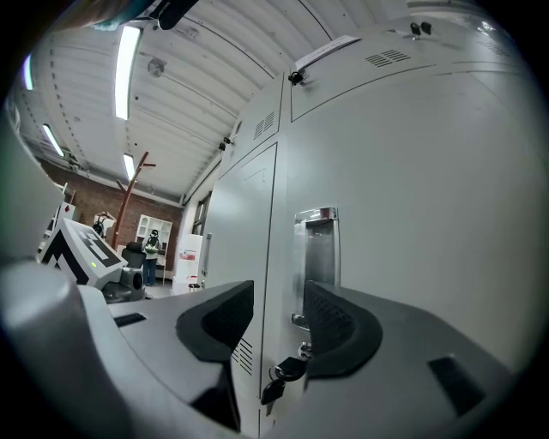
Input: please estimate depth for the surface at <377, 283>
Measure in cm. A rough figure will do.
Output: 7cm
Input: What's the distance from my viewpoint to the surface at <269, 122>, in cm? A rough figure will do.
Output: 25cm
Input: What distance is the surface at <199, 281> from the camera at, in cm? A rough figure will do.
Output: 29cm
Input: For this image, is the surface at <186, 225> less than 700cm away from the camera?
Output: Yes
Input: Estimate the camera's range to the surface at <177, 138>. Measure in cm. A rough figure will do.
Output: 170cm
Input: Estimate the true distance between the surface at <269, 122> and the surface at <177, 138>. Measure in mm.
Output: 2499mm
